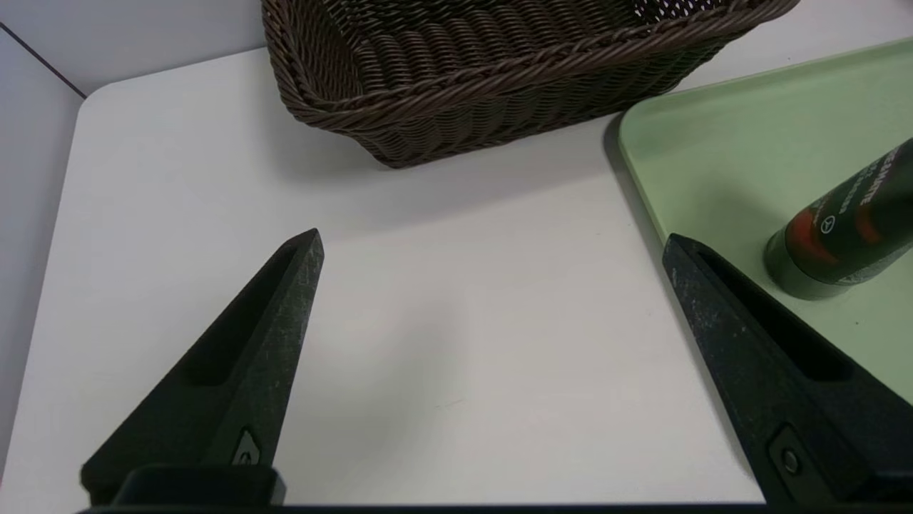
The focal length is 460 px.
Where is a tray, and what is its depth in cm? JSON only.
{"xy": [740, 147], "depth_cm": 31.8}
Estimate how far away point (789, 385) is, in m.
0.075
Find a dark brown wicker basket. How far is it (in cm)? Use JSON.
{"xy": [451, 58], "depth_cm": 36.5}
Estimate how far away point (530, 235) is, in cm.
30.8
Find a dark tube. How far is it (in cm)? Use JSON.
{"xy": [844, 238], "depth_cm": 21.4}
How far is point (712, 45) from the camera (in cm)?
26.7
